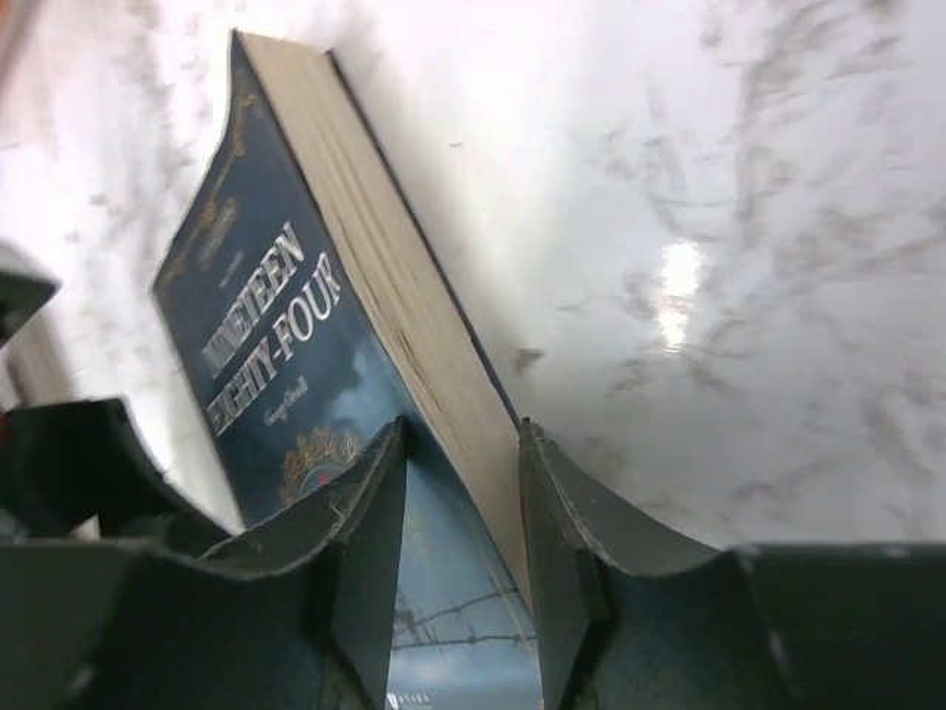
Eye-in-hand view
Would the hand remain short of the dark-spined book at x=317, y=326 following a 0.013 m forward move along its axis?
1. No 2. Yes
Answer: 2.
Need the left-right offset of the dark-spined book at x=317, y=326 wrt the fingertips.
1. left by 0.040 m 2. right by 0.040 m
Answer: 1.
